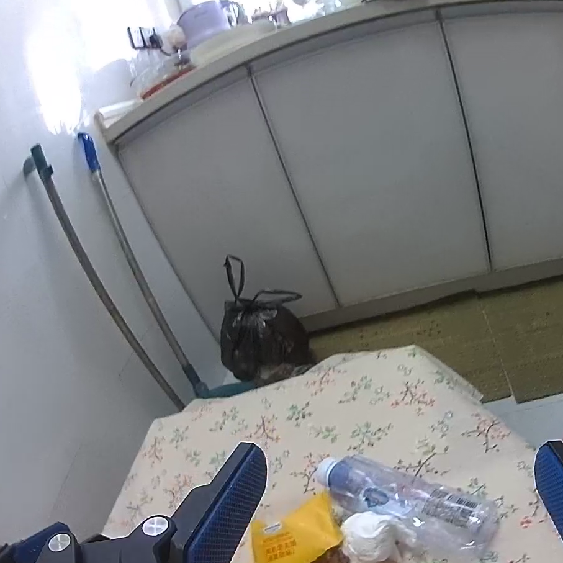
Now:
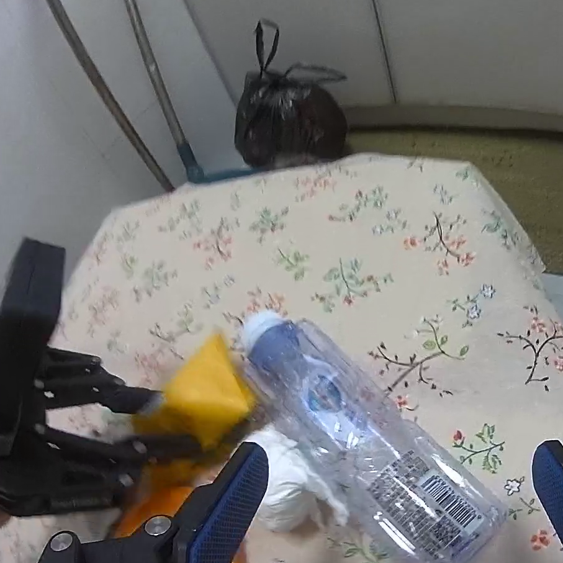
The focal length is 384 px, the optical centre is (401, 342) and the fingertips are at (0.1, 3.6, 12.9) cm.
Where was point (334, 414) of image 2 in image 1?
[385, 504]
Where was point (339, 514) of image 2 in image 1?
[411, 536]
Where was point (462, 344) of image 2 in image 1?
[444, 446]
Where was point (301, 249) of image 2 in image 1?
[329, 424]
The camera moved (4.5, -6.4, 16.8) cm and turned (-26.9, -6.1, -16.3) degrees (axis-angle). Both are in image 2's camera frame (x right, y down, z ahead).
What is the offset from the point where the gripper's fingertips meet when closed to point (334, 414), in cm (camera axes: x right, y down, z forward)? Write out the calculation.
Same point in image 1: (385, 504)
Lens distortion: too large to triangulate
Depth ≈ 17.1 cm
Right of the camera = (x - centre x) × depth / focal length = (334 - 401) × 17.1 / 384 = -3.0 cm
Down from the camera = (y - centre y) × depth / focal length = (414 - 342) × 17.1 / 384 = 3.2 cm
Offset = (right, down, depth) - fingertips = (-3.0, 3.2, 17.1) - (0.1, 3.6, 12.9) = (-3.1, -0.4, 4.2) cm
Between the fingers? no
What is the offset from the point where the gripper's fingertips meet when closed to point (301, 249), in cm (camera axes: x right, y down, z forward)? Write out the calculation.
Same point in image 1: (329, 424)
Lens distortion: small
Corrected for the turn = (329, 424) rotated by (26.9, 6.1, 16.3) degrees = (376, 224)
Shift in x = 376 - 301 = 75 px
Pixels from centre = 376 - 401 = -25 px
Depth = (focal length × move right - pixels from centre × move ahead) / shift = (384 × 4.5 - (-25) × 16.8) / 75 = (1728 - (-420)) / 75 = 2148 / 75 = 28.6 cm
Right of the camera ≈ -7.8 cm
Down from the camera ≈ -7.3 cm
Offset = (right, down, depth) - fingertips = (-7.8, -7.3, 28.6) - (0.1, 3.6, 12.9) = (-7.9, -10.9, 15.7) cm
Between the fingers? no
